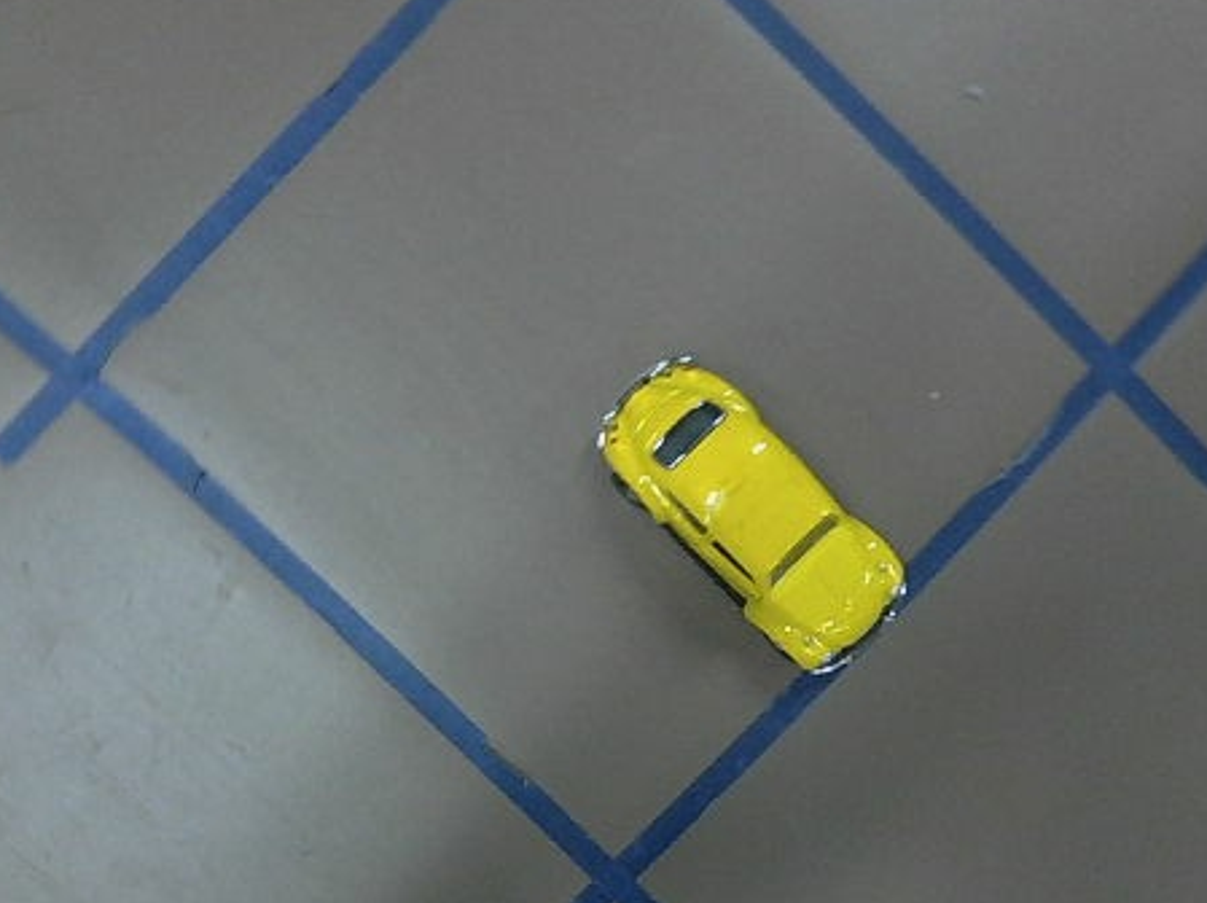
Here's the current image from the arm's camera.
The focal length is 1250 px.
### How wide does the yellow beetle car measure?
4.0 centimetres.

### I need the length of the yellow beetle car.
9.9 centimetres.

